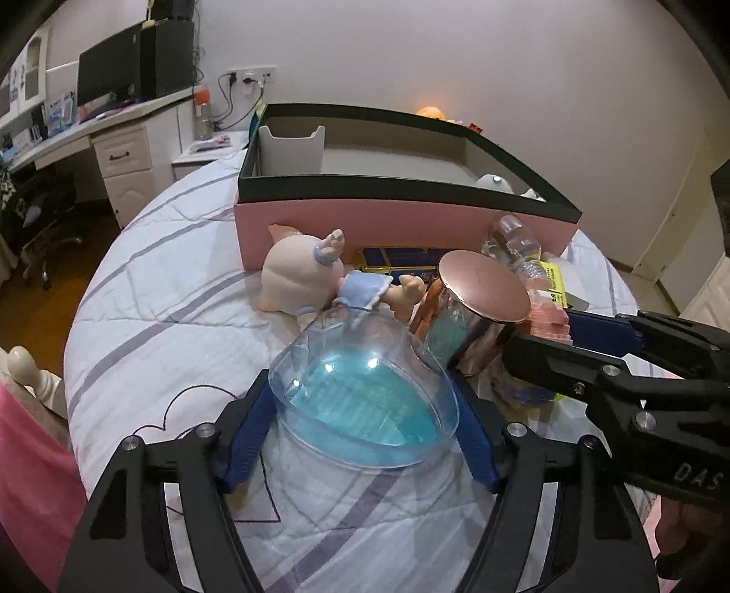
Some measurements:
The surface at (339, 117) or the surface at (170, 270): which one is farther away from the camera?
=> The surface at (339, 117)
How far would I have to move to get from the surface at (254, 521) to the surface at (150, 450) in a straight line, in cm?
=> Approximately 4.5 centimetres
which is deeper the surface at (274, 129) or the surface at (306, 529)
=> The surface at (274, 129)
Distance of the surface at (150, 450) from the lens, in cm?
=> Approximately 6.1 centimetres
